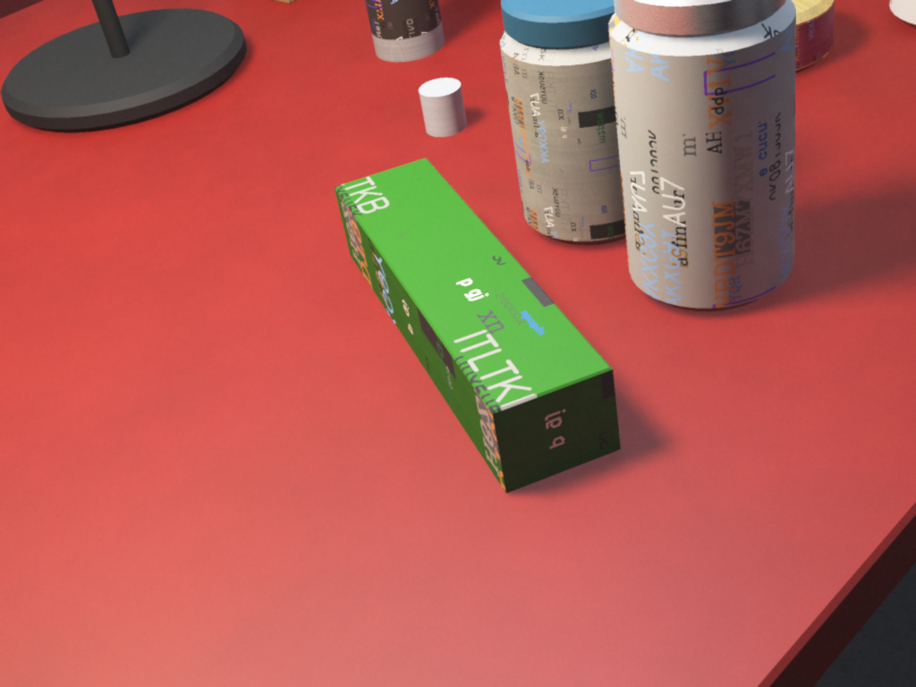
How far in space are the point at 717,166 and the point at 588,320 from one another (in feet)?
0.30

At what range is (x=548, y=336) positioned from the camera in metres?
0.47

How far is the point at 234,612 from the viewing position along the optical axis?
17.00 inches

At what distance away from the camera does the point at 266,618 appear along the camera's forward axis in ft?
1.40

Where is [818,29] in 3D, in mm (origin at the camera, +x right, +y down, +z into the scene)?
(199, -173, 688)

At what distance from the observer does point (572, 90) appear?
535 mm

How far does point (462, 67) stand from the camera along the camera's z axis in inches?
30.52

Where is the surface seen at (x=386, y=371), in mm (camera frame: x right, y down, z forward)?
(-30, 12, 531)

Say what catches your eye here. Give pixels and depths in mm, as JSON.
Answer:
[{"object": "box", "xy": [480, 326], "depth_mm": 478}, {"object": "jar", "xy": [564, 117], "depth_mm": 544}]

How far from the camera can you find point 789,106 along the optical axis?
0.49 m

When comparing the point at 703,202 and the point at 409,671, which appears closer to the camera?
the point at 409,671

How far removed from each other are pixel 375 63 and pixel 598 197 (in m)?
0.29

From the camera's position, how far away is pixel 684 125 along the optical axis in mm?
475

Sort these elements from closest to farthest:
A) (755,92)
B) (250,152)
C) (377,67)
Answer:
(755,92) → (250,152) → (377,67)

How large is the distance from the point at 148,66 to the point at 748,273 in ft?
1.50

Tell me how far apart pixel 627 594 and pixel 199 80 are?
19.72 inches

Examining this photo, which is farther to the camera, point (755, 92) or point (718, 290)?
point (718, 290)

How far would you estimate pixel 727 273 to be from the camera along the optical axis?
1.680 feet
